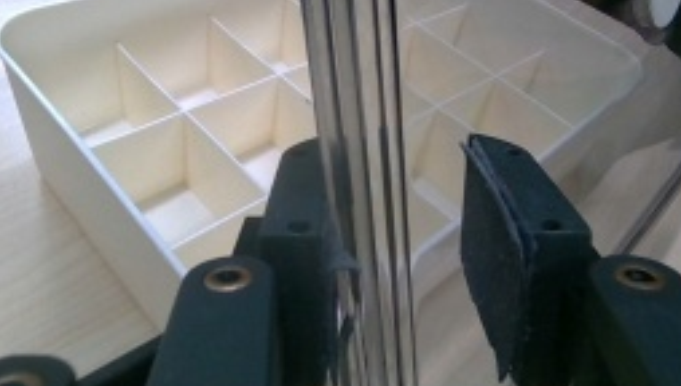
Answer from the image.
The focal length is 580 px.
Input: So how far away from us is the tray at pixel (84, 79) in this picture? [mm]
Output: around 287 millimeters
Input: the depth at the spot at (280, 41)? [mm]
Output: around 369 millimeters
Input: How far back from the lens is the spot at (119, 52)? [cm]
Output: around 28.7 centimeters
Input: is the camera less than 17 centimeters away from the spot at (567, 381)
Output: yes
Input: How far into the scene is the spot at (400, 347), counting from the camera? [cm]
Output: around 9.1 centimeters
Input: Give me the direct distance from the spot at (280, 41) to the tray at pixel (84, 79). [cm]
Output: around 12.8 centimeters
